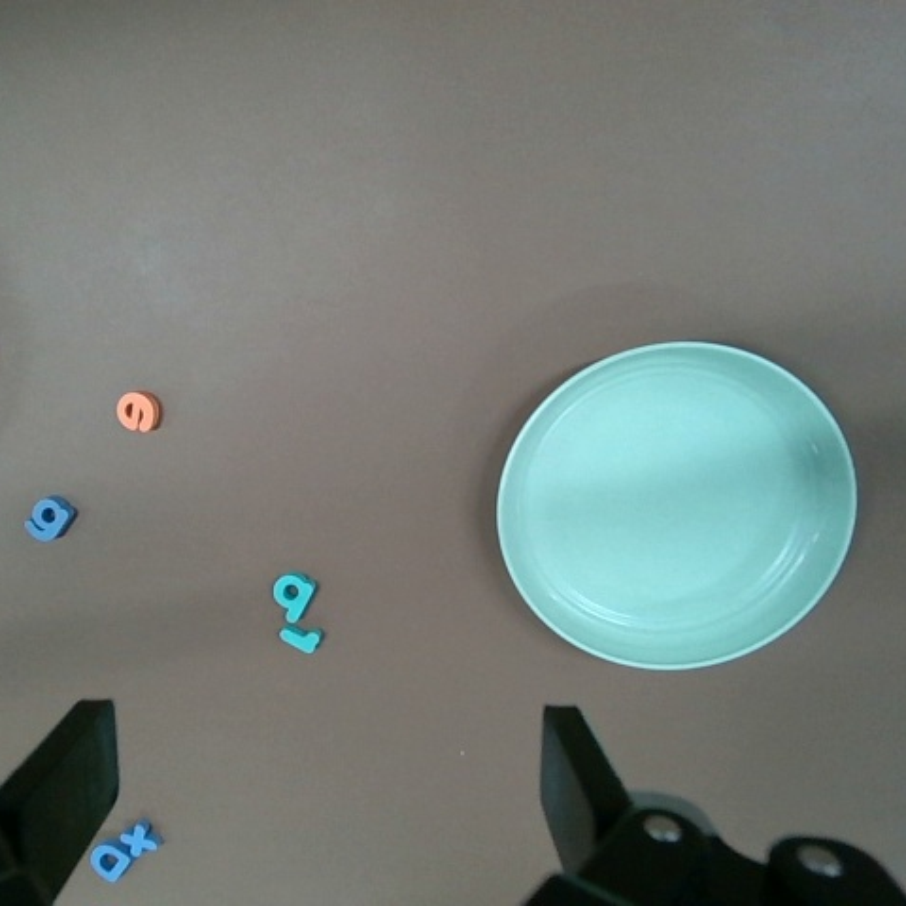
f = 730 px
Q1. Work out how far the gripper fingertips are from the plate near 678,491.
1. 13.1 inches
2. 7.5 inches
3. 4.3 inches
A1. 1.

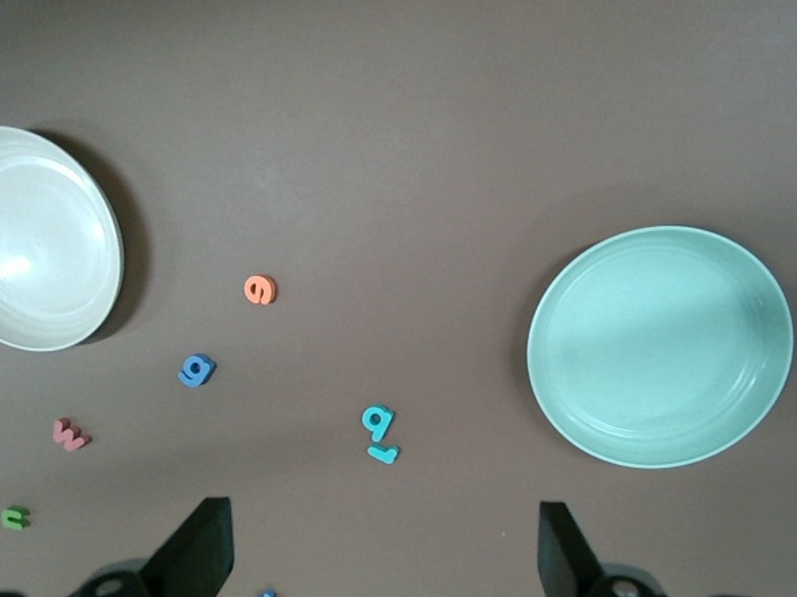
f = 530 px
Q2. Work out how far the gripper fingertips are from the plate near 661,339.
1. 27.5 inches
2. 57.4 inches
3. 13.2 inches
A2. 3.

